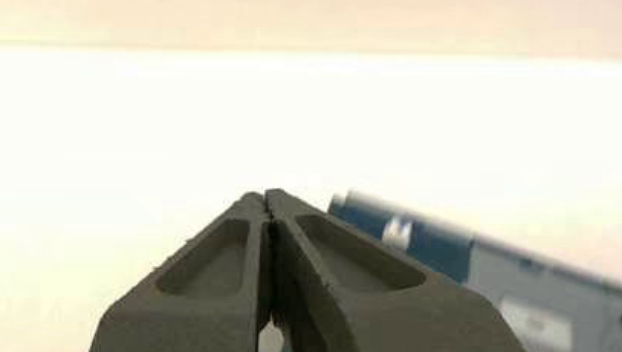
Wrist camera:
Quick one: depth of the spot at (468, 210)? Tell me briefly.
About 67 centimetres.
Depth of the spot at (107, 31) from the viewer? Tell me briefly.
70 centimetres or so.
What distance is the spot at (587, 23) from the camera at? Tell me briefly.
Maybe 83 centimetres.
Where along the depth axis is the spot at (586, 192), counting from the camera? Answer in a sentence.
That's 72 centimetres.
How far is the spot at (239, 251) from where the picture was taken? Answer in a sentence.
The camera is 10 centimetres from the spot at (239, 251).
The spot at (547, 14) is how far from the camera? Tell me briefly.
Somewhere near 80 centimetres.
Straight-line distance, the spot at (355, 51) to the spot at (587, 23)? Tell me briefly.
Estimated: 28 centimetres.
